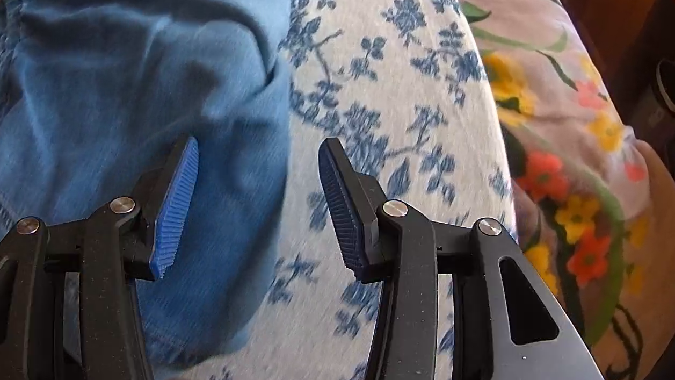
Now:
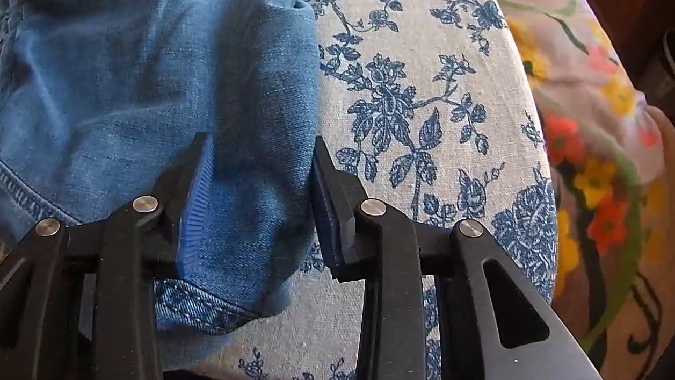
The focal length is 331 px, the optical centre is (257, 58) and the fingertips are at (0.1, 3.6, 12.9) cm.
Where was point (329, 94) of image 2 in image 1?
[305, 140]
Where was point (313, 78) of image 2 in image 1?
[290, 127]
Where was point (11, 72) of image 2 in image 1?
[6, 93]
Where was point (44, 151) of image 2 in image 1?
[32, 182]
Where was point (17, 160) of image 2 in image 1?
[7, 188]
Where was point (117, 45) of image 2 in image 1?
[106, 84]
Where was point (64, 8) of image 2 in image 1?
[57, 38]
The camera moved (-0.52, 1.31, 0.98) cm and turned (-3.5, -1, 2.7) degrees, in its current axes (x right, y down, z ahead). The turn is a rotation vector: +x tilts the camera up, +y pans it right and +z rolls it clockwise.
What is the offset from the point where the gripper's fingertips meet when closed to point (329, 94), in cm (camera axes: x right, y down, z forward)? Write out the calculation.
Match in image 1: (305, 140)
Lens distortion: too large to triangulate
Depth by eye ≈ 15.7 cm
Right of the camera = (x - centre x) · depth / focal length = (329 - 257) · 15.7 / 331 = 3.4 cm
Down from the camera = (y - centre y) · depth / focal length = (94 - 58) · 15.7 / 331 = 1.7 cm
Offset = (right, down, depth) - fingertips = (3.4, 1.7, 15.7) - (0.1, 3.6, 12.9) = (3.3, -1.9, 2.8) cm
Is that point where the fingertips would close? no
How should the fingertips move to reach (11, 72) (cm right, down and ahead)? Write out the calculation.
Match in image 1: (6, 93)
Lens distortion: too large to triangulate
Depth by eye ≈ 18.0 cm
Right of the camera ≈ -16.8 cm
Down from the camera ≈ 1.0 cm
Offset = (right, down, depth) - fingertips = (-16.8, 1.0, 18.0) - (0.1, 3.6, 12.9) = (-16.9, -2.6, 5.1) cm
Is that point where the fingertips would close? no
